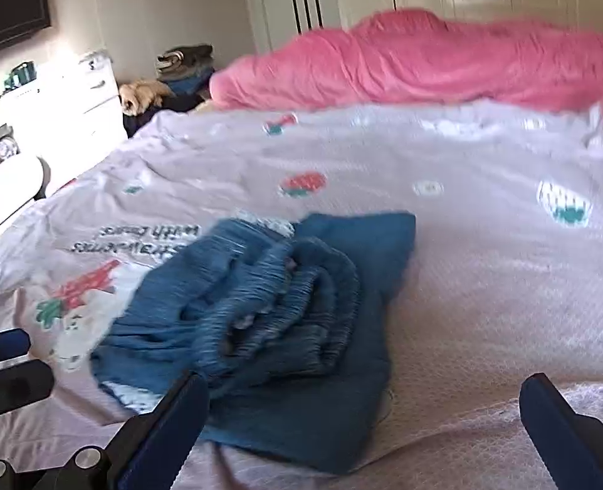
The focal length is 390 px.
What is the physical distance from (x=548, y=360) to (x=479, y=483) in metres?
0.097

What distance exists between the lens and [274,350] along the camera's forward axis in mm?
211

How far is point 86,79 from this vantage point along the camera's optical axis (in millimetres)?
1383

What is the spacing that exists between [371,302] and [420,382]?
6.3cm

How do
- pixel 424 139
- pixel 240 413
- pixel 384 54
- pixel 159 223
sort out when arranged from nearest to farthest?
pixel 240 413, pixel 159 223, pixel 424 139, pixel 384 54

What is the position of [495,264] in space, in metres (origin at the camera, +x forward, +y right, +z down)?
(0.281, 0.155, 0.014)

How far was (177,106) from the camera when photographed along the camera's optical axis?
1841 mm

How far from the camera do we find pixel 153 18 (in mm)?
2071

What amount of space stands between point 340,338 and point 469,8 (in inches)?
106.11

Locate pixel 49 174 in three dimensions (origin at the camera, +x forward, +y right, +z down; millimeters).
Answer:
(1280, -1022, -291)

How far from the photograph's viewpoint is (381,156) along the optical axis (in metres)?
0.500

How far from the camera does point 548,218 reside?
0.315m

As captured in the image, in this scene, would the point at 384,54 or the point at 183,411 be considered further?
the point at 384,54

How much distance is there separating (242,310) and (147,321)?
0.218ft

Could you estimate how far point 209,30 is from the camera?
2.642m

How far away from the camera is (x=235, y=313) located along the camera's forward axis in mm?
212

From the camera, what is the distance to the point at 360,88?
775 millimetres

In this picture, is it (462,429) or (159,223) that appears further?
(159,223)

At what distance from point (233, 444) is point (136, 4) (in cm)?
257.7

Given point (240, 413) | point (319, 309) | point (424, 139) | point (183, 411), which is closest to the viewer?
point (183, 411)

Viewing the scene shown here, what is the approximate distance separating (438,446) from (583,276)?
188 millimetres

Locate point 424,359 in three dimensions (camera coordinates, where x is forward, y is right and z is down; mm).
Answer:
(221, 75, 71)

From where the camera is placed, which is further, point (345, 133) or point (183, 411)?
point (345, 133)
